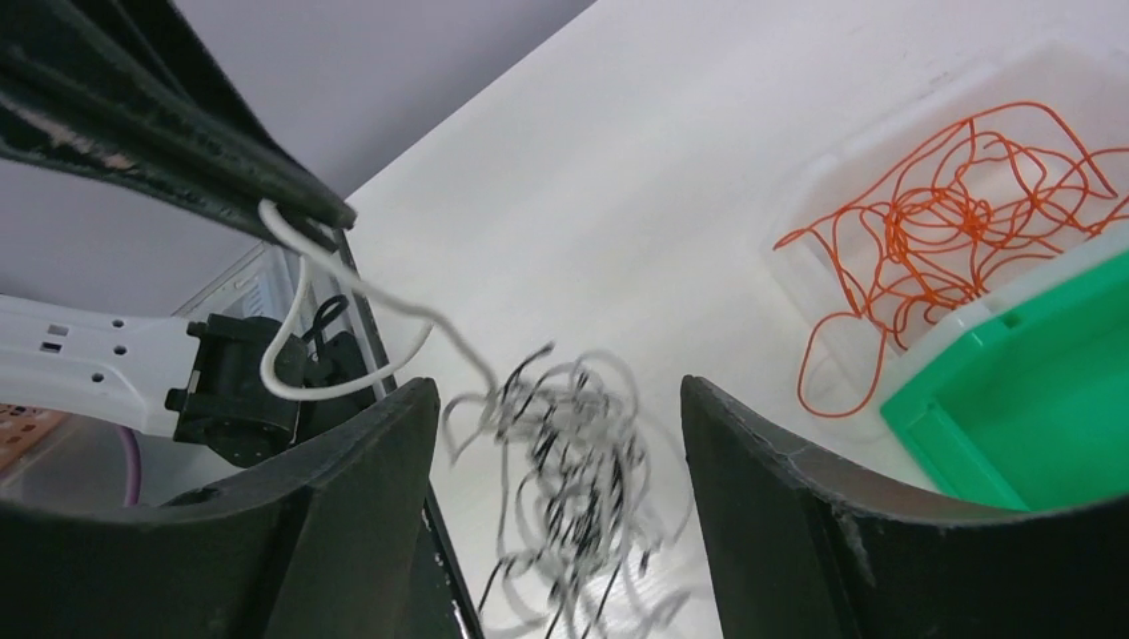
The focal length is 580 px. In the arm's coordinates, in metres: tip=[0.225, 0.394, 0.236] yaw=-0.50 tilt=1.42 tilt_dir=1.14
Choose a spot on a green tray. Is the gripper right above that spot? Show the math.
Green tray: at (1009, 416)
Spot straight below the gripper: (718, 528)
Gap right in the picture ≈ 0.154 m
Gap up in the picture ≈ 0.043 m
Picture right, in the arm's axes = (cos(yaw), sin(yaw)) = (cos(-0.50), sin(-0.50)) = (0.878, -0.479)
Picture up, in the arm's axes = (-sin(yaw), cos(yaw)) = (0.479, 0.878)
Move = gap right × picture right + gap up × picture up = 0.154 × (0.878, -0.479) + 0.043 × (0.479, 0.878) = (0.156, -0.036) m
Target = tip + move = (0.225, 0.394) + (0.156, -0.036) = (0.381, 0.358) m
Length of the move = √(0.156² + (-0.036)²) = 0.160 m
Lined up (within 0.02 m)? 0.160 ≥ 0.02, so no
